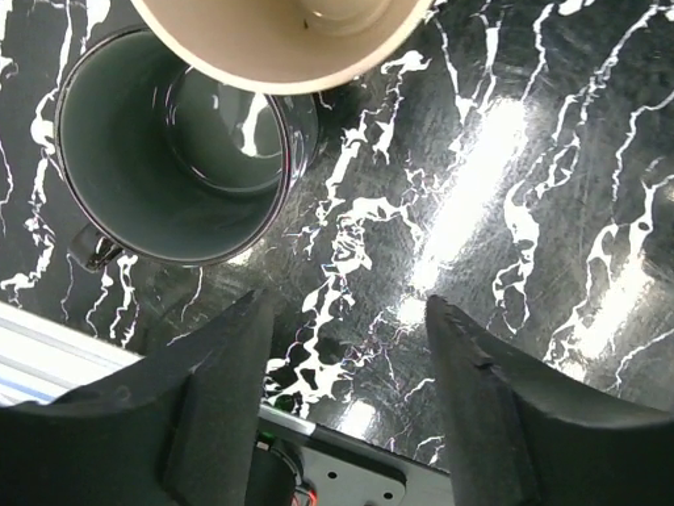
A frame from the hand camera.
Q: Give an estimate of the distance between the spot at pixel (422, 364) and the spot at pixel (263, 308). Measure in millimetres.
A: 201
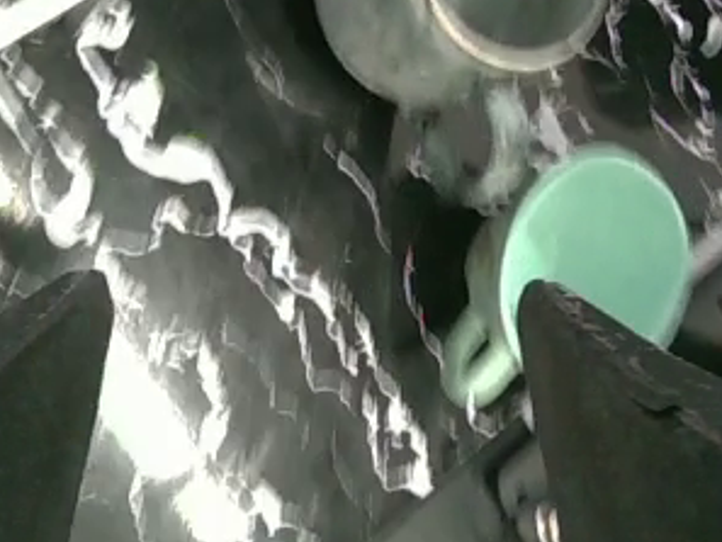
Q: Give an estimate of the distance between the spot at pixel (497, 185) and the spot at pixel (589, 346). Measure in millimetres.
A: 220
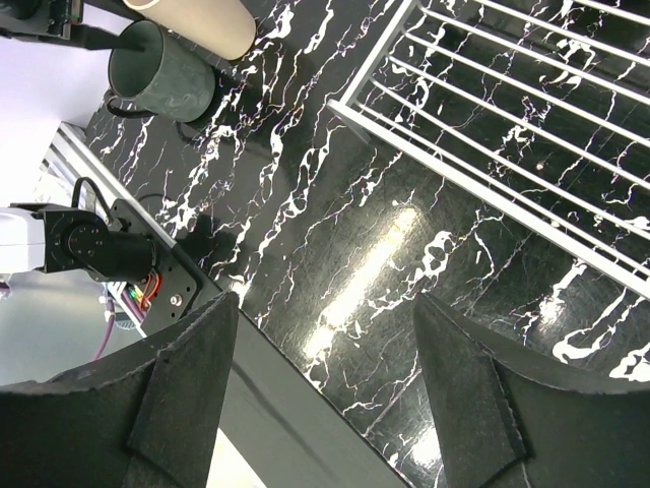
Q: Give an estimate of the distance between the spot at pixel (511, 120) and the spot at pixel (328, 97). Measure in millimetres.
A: 185
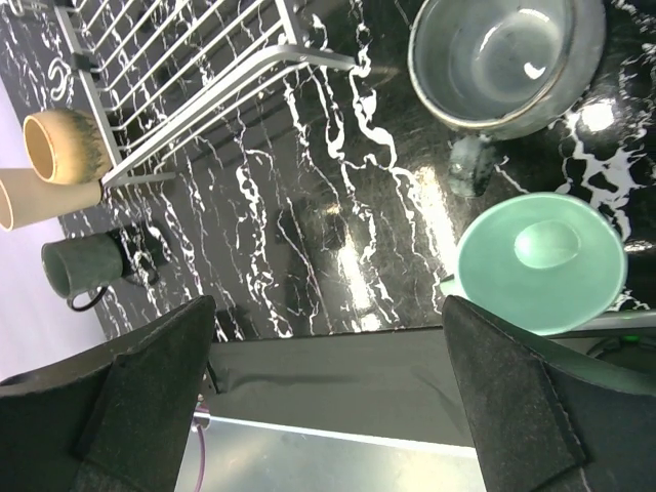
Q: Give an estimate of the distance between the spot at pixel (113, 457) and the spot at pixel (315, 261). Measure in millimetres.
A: 341
